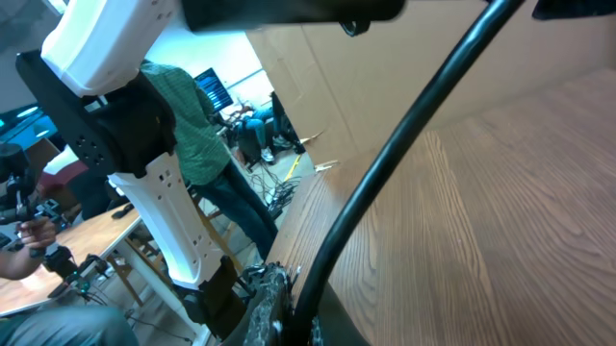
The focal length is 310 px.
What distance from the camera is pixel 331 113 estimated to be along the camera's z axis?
0.911 metres

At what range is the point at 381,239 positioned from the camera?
1.861ft

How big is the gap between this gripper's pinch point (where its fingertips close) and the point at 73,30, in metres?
0.286

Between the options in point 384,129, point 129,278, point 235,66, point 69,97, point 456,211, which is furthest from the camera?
point 235,66

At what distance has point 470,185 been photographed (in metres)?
0.583

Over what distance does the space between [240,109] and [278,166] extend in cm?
100.3

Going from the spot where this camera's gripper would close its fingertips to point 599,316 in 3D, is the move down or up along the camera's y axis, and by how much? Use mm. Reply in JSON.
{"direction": "down", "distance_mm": 115}

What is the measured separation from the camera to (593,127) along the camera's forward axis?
0.565 meters

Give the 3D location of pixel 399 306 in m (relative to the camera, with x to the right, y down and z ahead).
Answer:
(0.132, 0.188, 0.435)

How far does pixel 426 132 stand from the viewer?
2.786 ft

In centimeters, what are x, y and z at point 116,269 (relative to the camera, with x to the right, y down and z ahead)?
(-145.9, 76.1, 239.9)

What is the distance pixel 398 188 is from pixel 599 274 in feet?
1.188

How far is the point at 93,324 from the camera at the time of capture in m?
0.826

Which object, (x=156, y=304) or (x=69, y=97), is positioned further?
(x=156, y=304)

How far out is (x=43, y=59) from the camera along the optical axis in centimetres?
27.4

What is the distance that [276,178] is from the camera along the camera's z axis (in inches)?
137.04

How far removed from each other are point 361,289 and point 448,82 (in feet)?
1.531

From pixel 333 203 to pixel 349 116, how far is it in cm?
28.3

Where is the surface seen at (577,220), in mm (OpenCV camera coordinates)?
(371, 67, 422)

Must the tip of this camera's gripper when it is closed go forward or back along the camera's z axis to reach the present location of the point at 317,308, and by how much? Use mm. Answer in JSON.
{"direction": "back", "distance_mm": 25}

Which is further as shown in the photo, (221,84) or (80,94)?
(221,84)

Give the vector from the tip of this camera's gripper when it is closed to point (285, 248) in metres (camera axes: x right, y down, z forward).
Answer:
(-0.043, 0.134, 0.592)

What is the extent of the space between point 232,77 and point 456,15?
12.396 feet

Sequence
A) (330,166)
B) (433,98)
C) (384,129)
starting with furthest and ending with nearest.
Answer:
1. (330,166)
2. (384,129)
3. (433,98)

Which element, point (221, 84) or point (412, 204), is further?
point (221, 84)

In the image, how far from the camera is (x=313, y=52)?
2.718 ft

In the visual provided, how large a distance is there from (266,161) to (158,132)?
3.566 meters
